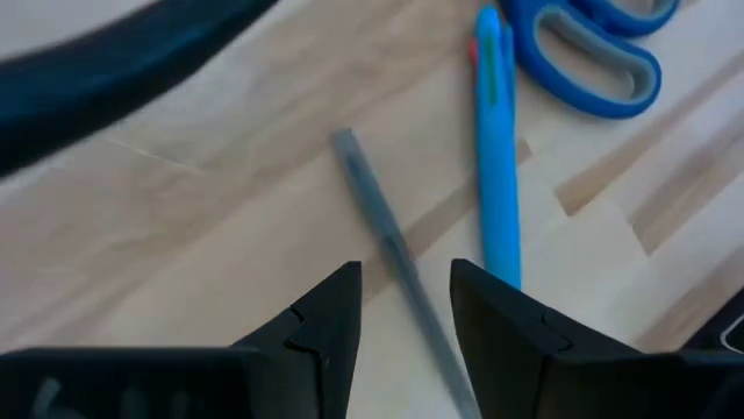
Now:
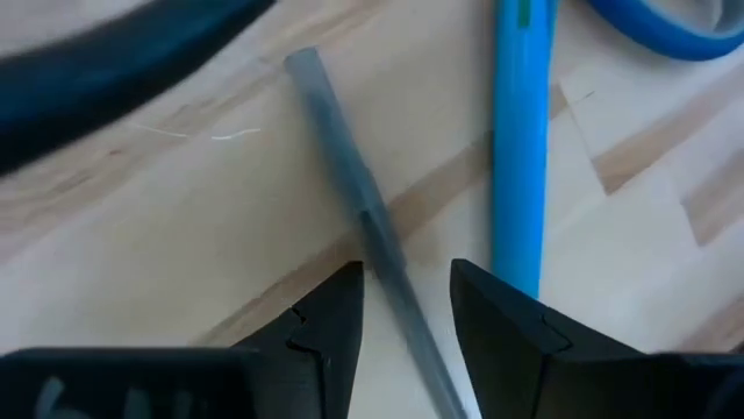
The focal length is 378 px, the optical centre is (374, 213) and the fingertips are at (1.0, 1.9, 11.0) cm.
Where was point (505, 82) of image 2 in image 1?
[484, 140]
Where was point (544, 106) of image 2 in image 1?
[513, 156]
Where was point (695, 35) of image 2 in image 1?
[614, 103]
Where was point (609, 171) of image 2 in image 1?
[568, 198]
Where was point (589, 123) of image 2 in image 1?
[549, 166]
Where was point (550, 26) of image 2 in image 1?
[512, 102]
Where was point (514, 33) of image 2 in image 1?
[488, 108]
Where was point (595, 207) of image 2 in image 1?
[560, 227]
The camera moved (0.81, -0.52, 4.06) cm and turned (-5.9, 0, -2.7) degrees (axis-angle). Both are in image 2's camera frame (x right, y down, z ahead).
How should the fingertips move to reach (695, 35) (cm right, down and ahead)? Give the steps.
In image 1: (614, 103)
Lens distortion: small
Corrected for the turn = (614, 103) rotated by (5.9, 0, 2.7) degrees = (628, 71)
Disparity in x = 628 - 695 = -67 px
Pixels from centre = 628 - 374 = 254 px
Depth = (focal length * move right - pixels from centre * move ahead) / disparity = (378 * 0.81 - 254 * 4.06) / (-67) = (306.18 - 1031.24) / (-67) = -725.06 / (-67) = 10.8 cm
Right of the camera ~ 9.3 cm
Down from the camera ~ -5.2 cm
Offset = (right, down, depth) - fingertips = (9.3, -5.2, 10.8) - (1.0, 1.9, 11.0) = (8.3, -7.1, -0.2) cm
Between the fingers? no
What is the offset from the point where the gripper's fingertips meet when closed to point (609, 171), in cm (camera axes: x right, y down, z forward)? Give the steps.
In image 1: (568, 198)
Lens distortion: small
Corrected for the turn = (568, 198) rotated by (5.9, 0, 2.7) degrees = (571, 168)
Disparity in x = 571 - 609 = -38 px
Pixels from centre = 571 - 374 = 197 px
Depth = (focal length * move right - pixels from centre * move ahead) / disparity = (378 * 0.81 - 197 * 4.06) / (-38) = (306.18 - 799.82) / (-38) = -493.64 / (-38) = 13.0 cm
Right of the camera = (x - centre x) * depth / focal length = (609 - 374) * 13.0 / 378 = 8.1 cm
Down from the camera = (y - centre y) * depth / focal length = (171 - 213) * 13.0 / 378 = -1.4 cm
Offset = (right, down, depth) - fingertips = (8.1, -1.4, 13.0) - (1.0, 1.9, 11.0) = (7.1, -3.3, 2.0) cm
Between the fingers? no
